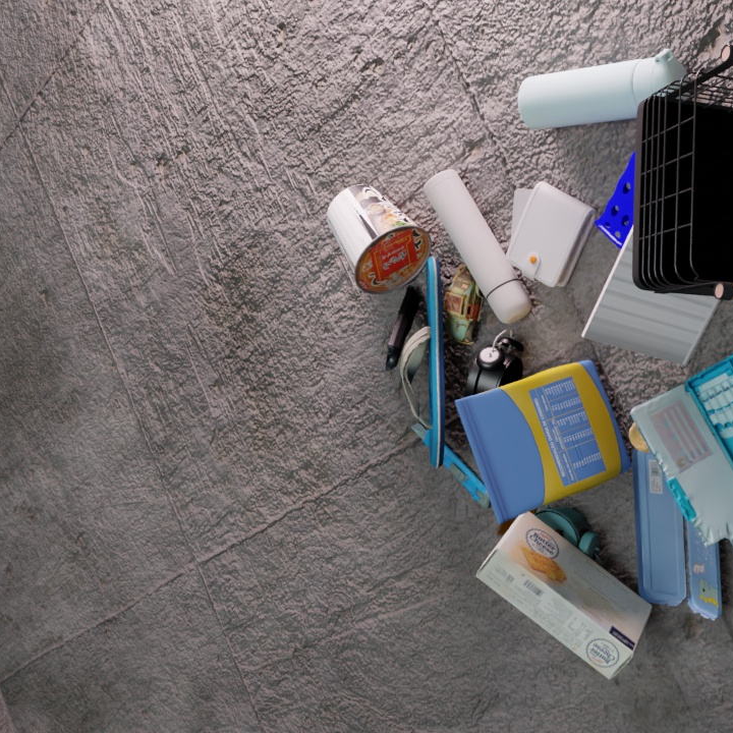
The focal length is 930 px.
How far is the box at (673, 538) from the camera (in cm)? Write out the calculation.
Edge pixels: (652, 454), (660, 604)
Physical size across the view ≈ 18.7 cm
Size in pixels = √((660 − 652)² + (604 − 454)²) = 150 px
Depth = focal length × physical size ÷ size in pixels = 930 × 18.7 ÷ 150 = 115.9 cm
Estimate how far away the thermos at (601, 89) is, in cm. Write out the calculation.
Edge pixels: (518, 110), (683, 77)
Physical size across the view ≈ 20.1 cm
Size in pixels = √((683 − 518)² + (110 − 77)²) = 168 px
Depth = focal length × physical size ÷ size in pixels = 930 × 20.1 ÷ 168 = 111.3 cm
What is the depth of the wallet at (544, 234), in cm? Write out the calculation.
Edge pixels: (562, 190), (524, 276)
Physical size across the view ≈ 12.1 cm
Size in pixels = √((562 − 524)² + (276 − 190)²) = 94 px
Depth = focal length × physical size ÷ size in pixels = 930 × 12.1 ÷ 94 = 119.7 cm
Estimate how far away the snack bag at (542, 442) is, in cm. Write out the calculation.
Edge pixels: (475, 463), (613, 413)
Physical size across the view ≈ 18.0 cm
Size in pixels = √((613 − 475)² + (463 − 413)²) = 147 px
Depth = focal length × physical size ÷ size in pixels = 930 × 18.0 ÷ 147 = 113.9 cm
